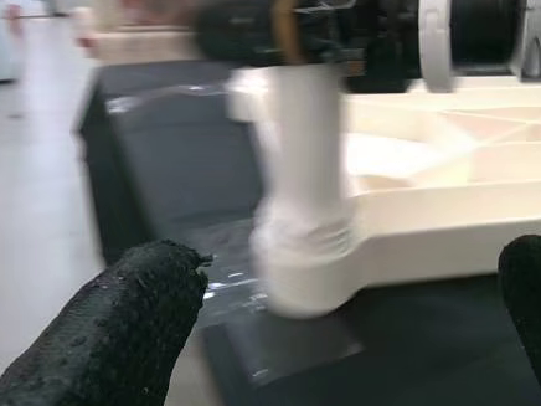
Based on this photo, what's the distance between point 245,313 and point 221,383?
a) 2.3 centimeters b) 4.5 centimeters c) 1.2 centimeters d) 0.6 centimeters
b
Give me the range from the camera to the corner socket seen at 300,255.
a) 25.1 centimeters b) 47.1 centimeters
a
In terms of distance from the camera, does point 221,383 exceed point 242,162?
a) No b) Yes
a
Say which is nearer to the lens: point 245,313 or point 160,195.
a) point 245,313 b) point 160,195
a
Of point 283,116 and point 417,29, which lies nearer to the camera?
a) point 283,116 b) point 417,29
b
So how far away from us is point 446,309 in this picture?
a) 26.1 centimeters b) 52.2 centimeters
a
